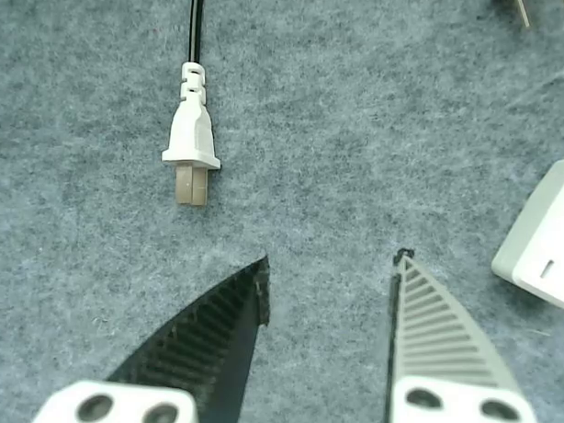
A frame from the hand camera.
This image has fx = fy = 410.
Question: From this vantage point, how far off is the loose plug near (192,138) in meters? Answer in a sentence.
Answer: From the viewpoint of this photo, the loose plug near (192,138) is 0.146 metres away.

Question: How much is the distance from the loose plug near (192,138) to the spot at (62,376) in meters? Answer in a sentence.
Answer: distance from the loose plug near (192,138) to the spot at (62,376) is roughly 0.121 metres

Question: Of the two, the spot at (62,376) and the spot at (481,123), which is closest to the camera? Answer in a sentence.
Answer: Of the spot at (481,123) and the spot at (62,376), the one nearer the lens is the spot at (481,123).

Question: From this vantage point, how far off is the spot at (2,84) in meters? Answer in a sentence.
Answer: Along the camera's viewing axis, the spot at (2,84) is 0.170 metres out.

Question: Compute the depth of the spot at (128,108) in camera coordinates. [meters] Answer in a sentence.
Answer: The spot at (128,108) appears at a camera distance of 0.166 metres.

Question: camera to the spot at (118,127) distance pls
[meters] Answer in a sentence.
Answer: From where the picture was taken, the spot at (118,127) is about 0.167 metres away.

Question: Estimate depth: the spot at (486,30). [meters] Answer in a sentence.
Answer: The range from the camera to the spot at (486,30) is 0.152 metres.

